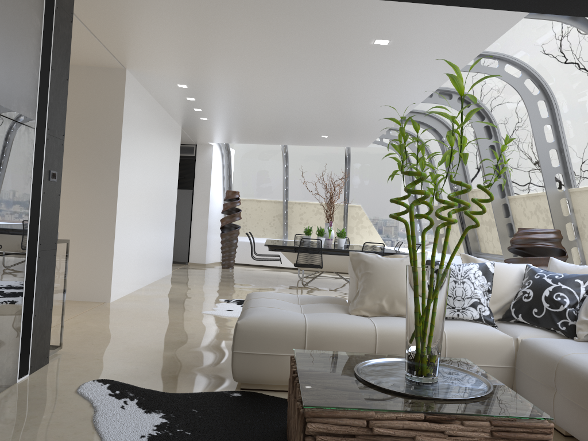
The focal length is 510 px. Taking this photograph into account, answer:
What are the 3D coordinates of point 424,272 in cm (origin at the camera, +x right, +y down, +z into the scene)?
(58, 23, 228)

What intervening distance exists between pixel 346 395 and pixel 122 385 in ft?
5.89

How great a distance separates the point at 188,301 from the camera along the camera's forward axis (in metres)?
6.79

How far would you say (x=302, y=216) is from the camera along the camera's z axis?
13.0 meters

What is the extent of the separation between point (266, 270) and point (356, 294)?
331 inches

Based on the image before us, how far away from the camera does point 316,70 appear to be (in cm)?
588

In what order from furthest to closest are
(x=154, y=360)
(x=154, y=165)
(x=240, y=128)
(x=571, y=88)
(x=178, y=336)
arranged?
(x=240, y=128), (x=154, y=165), (x=571, y=88), (x=178, y=336), (x=154, y=360)

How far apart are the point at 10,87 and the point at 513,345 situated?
3450mm

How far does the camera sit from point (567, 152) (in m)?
5.94

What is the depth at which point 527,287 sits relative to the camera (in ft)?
12.1

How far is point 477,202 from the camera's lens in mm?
2231

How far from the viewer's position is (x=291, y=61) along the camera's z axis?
5607 mm

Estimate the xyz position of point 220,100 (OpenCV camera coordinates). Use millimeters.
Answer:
(-1110, -1801, 7662)

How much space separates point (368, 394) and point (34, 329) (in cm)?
239

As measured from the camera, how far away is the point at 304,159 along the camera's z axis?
12674mm

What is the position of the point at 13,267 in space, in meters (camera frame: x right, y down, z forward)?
(-1.67, 0.28, 3.04)

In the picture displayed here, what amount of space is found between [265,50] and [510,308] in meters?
3.46

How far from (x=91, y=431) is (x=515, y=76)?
600 centimetres

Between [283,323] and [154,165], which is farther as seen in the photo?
[154,165]

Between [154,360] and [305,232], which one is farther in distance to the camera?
[305,232]

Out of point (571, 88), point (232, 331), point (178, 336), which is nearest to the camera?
point (178, 336)

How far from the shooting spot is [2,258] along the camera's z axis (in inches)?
114

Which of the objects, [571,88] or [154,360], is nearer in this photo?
[154,360]
